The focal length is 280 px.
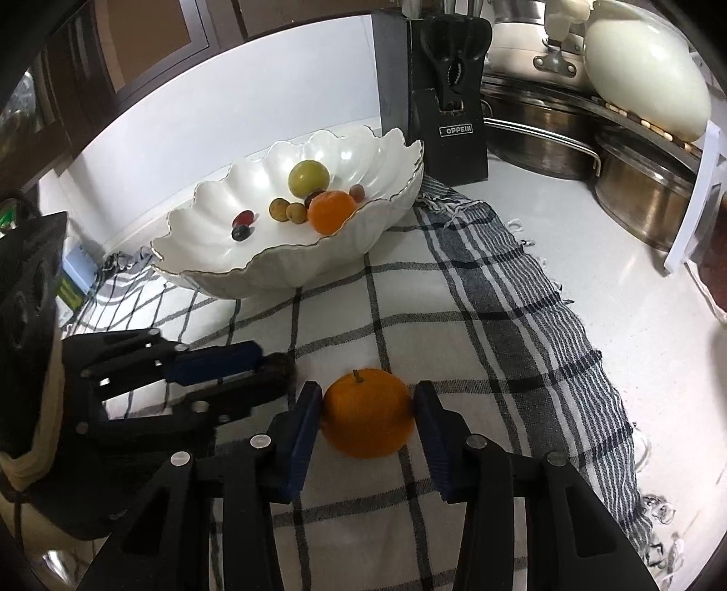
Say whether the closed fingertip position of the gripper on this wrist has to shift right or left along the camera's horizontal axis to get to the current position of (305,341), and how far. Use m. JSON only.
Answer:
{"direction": "left", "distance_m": 0.044}

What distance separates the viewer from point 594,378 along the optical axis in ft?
0.402

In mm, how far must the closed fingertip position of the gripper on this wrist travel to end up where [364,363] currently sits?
42

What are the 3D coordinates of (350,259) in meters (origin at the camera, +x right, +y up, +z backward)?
(-0.012, 0.038, -0.198)

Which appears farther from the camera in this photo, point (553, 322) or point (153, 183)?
point (153, 183)

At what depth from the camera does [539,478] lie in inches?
2.40

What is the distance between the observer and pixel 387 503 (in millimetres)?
116

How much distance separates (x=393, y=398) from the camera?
4.52 inches

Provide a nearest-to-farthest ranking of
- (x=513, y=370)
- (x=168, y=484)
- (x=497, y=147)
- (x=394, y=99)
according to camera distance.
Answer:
1. (x=168, y=484)
2. (x=513, y=370)
3. (x=394, y=99)
4. (x=497, y=147)

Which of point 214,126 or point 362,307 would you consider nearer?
point 362,307

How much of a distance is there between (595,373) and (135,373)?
0.261 metres

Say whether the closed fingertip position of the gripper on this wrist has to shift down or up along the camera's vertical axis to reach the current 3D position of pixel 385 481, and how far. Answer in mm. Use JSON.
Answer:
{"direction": "down", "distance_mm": 49}

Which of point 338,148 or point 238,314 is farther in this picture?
point 338,148

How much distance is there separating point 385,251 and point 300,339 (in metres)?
0.103

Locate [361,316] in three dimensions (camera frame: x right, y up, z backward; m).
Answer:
(-0.004, -0.003, -0.195)

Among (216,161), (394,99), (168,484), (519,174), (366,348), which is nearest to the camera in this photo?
(168,484)

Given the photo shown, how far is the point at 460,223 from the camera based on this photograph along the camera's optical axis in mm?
240

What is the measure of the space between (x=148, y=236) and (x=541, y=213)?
0.586 m

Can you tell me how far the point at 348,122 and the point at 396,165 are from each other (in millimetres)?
202

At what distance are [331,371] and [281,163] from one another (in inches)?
11.85

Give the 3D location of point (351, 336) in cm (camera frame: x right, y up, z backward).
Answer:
(-1.1, -1.6, -18.6)

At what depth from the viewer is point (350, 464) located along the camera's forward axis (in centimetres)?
13.3

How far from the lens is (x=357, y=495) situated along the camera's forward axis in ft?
0.399

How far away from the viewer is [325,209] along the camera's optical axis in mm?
230

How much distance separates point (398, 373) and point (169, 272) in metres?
0.183

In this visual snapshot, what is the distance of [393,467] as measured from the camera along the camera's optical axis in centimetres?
12.8

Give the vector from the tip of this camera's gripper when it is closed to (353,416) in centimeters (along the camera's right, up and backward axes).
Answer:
(-0.7, -0.5, 2.2)
